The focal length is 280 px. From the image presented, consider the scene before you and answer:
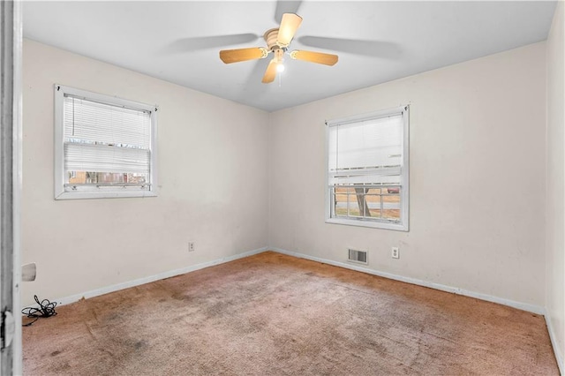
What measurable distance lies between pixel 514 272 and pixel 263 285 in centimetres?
254

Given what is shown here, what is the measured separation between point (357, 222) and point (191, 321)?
94.8 inches

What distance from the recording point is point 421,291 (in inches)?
122

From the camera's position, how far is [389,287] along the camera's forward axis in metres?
3.25

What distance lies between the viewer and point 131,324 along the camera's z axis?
2375 mm

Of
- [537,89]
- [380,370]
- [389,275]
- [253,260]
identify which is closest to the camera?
[380,370]

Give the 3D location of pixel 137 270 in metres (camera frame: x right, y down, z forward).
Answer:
(-1.70, 0.96, 3.29)

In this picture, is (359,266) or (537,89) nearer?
(537,89)

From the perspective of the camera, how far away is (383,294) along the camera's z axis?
3.04 metres

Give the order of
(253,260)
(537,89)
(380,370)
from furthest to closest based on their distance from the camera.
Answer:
(253,260)
(537,89)
(380,370)

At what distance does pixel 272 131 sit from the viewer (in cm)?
494

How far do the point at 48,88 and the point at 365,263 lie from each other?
13.1ft

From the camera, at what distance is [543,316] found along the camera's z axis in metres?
2.53

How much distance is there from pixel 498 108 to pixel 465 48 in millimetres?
681

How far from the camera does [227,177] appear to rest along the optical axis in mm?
4312

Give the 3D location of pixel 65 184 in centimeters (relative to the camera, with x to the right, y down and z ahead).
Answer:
(-215, -4, 280)

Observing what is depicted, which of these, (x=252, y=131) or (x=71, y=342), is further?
(x=252, y=131)

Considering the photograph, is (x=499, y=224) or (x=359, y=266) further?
(x=359, y=266)

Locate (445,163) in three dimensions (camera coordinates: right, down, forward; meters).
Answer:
(1.81, -0.27, 3.13)

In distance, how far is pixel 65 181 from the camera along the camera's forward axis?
280cm

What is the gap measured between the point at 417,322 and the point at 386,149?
6.76 ft

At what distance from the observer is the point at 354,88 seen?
12.5 feet

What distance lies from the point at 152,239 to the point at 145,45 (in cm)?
214
